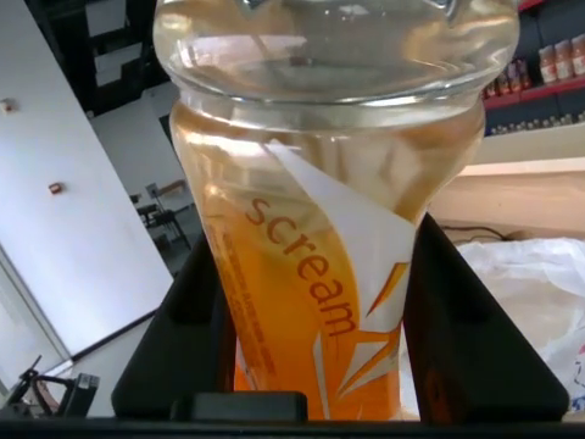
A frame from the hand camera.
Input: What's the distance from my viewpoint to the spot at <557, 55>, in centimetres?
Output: about 180.9 centimetres
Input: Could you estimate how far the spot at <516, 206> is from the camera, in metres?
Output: about 0.699 metres
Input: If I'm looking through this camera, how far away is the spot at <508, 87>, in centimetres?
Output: about 198.9 centimetres
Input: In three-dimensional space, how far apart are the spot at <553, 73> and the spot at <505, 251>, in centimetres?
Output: about 176.0 centimetres
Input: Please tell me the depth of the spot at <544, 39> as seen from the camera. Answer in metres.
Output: about 1.948 metres
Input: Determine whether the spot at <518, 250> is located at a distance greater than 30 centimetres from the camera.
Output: yes
